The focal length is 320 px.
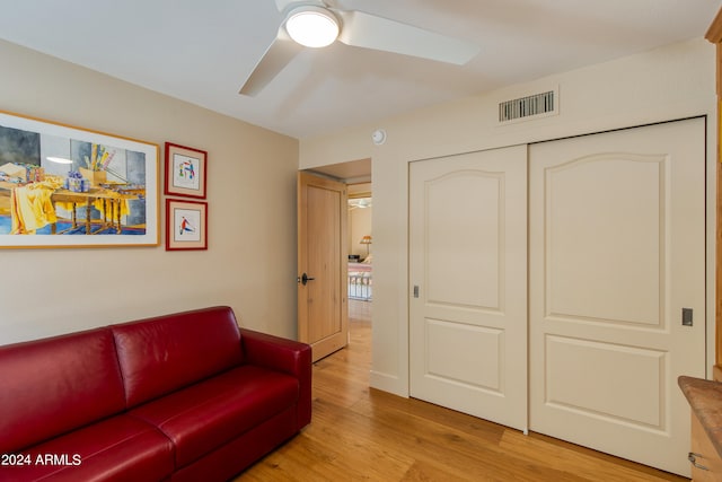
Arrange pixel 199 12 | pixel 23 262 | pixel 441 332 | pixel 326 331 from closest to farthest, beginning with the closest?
pixel 199 12 → pixel 23 262 → pixel 441 332 → pixel 326 331

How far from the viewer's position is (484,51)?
6.03 ft

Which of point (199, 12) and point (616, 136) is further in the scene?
point (616, 136)

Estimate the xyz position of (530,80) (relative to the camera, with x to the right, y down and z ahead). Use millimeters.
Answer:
(1162, -1096, 2164)

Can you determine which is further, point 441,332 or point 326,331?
point 326,331

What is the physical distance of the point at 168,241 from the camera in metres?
2.39

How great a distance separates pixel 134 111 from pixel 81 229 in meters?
0.89

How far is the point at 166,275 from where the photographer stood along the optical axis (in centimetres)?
239

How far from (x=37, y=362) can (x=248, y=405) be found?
1.03m

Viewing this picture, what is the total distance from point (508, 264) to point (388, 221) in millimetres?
1031

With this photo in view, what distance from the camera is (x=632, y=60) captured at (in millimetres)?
1859

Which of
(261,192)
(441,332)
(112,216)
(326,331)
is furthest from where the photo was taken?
(326,331)

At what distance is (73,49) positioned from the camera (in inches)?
71.2

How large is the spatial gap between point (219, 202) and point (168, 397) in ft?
5.03

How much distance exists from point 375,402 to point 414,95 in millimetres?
2476

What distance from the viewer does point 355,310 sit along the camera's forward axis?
19.1ft

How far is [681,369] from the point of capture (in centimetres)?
177

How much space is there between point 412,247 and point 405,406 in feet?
4.27

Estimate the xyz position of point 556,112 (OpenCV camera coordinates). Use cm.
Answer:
(129, -85, 208)

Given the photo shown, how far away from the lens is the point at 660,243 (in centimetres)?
182

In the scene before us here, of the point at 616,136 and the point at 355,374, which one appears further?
the point at 355,374

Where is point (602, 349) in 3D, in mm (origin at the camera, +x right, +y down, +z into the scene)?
(1515, 678, 1980)

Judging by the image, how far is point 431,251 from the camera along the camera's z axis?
2.61m
